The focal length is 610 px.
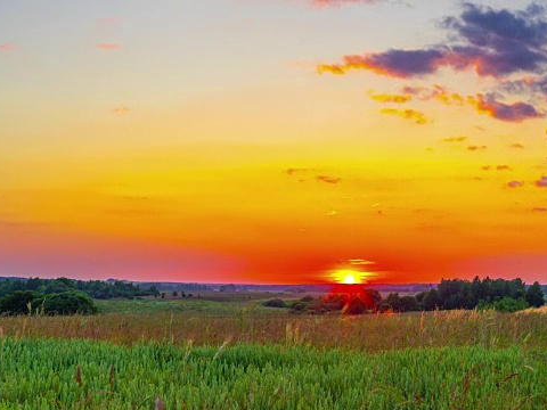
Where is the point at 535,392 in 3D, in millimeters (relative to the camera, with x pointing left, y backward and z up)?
(-2947, -6853, -2113)

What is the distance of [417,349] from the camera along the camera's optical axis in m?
10.5

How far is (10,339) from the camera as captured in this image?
978 cm

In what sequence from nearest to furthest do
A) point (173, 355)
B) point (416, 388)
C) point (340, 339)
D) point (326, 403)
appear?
1. point (326, 403)
2. point (416, 388)
3. point (173, 355)
4. point (340, 339)

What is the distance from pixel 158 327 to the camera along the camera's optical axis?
14278 mm

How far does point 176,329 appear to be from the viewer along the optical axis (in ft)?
47.0

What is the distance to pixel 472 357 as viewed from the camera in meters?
9.12

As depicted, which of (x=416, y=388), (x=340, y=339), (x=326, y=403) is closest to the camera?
(x=326, y=403)

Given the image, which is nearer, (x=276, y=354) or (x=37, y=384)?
(x=37, y=384)

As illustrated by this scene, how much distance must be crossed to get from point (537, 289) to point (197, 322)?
67326mm

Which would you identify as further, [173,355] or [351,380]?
[173,355]

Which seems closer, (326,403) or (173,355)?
(326,403)

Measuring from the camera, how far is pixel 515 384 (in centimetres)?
719

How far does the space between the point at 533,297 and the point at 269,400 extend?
249 feet

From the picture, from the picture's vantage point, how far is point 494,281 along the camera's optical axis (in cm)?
7960

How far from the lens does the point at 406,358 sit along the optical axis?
29.0 ft

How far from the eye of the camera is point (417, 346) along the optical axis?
1185cm

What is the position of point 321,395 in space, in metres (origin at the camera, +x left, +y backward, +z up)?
(-0.49, -6.14, -1.92)

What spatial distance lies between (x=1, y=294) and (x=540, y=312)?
57473 mm

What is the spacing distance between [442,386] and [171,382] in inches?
122

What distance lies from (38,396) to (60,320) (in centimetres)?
1112

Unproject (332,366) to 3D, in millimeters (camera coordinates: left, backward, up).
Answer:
(-819, -8502, -2249)

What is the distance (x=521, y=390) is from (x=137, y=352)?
203 inches
